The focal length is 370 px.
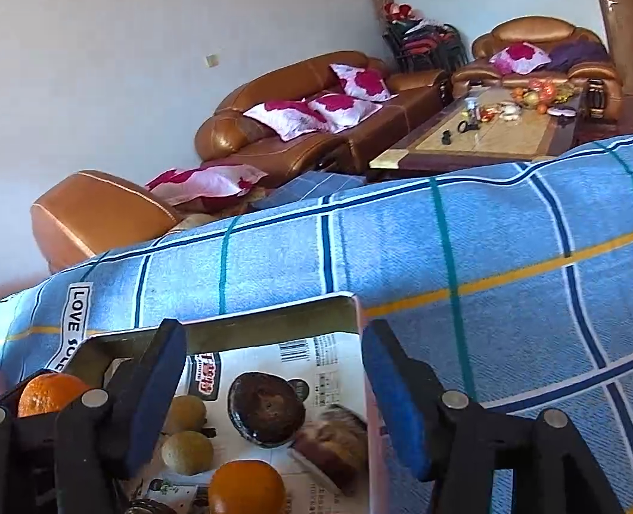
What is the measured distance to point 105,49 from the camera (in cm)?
174.2

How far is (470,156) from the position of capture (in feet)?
3.918

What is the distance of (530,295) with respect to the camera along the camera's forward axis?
19.2 cm

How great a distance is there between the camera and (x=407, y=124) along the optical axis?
2394 millimetres

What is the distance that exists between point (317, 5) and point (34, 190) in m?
2.932

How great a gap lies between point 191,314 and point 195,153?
7.734 feet

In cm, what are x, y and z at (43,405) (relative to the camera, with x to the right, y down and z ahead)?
(-12.1, 7.2, 12.3)

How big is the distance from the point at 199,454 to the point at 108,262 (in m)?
0.222

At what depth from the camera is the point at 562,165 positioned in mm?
214

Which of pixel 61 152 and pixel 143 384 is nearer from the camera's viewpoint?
pixel 143 384

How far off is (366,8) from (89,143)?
3264 millimetres

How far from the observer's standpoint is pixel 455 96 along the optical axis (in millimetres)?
2783

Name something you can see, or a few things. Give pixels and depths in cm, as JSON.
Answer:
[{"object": "dark striped fruit", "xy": [331, 446], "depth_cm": 13.7}, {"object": "dark round fruit", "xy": [266, 409], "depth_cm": 17.0}, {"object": "blue plaid cloth", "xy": [536, 274], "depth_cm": 19.3}]

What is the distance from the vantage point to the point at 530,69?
7.690 feet

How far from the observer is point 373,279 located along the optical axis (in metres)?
0.230

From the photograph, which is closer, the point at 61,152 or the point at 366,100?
the point at 61,152

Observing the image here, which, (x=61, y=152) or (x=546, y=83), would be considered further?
(x=61, y=152)

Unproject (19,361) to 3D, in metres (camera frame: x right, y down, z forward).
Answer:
(-0.301, 0.118, 0.276)
